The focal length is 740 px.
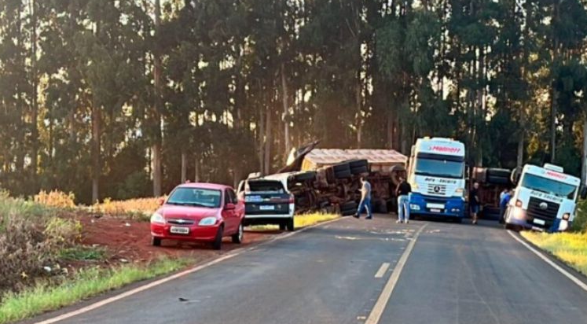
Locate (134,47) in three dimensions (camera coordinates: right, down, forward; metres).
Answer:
(-11.12, -8.01, 51.84)

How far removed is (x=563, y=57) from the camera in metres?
53.3

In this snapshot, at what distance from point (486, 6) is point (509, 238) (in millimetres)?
30681

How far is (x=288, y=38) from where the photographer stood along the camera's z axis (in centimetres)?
5704

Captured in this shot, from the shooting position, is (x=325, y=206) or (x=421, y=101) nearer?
(x=325, y=206)

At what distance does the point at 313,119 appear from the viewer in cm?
5574

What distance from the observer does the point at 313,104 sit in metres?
56.3

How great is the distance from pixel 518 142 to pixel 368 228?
1297 inches

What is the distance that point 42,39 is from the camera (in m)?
57.6

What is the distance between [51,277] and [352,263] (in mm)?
5918

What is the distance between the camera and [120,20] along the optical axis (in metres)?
52.1

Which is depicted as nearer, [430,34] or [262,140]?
[430,34]

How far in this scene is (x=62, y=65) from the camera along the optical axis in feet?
186

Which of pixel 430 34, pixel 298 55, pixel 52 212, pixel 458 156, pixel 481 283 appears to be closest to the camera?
pixel 481 283

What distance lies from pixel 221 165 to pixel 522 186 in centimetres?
3145

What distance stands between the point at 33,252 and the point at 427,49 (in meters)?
39.1

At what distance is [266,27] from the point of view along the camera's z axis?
54.6 meters

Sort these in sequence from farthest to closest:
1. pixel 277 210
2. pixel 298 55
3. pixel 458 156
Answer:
pixel 298 55 → pixel 458 156 → pixel 277 210

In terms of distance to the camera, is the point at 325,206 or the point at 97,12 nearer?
the point at 325,206

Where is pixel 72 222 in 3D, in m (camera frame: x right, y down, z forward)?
(-5.46, 1.51, 18.31)

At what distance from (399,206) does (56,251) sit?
18.0 m

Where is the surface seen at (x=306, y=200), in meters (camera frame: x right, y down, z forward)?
(0.67, 1.95, 37.16)

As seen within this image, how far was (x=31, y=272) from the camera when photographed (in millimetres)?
13099
